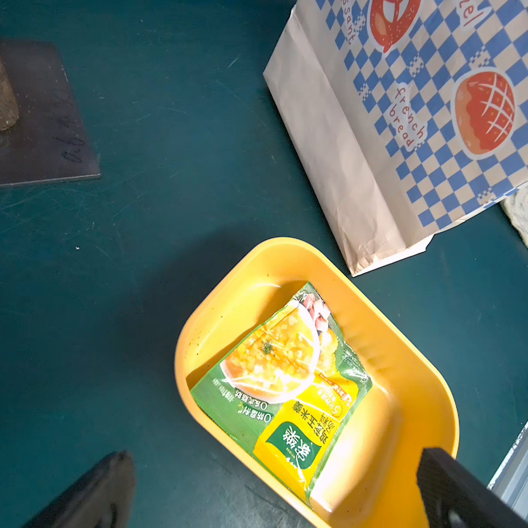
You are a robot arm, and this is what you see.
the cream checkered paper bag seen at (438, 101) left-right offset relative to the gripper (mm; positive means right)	128
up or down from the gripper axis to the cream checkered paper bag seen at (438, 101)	up
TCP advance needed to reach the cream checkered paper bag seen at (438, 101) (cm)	21
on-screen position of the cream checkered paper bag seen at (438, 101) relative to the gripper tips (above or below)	above
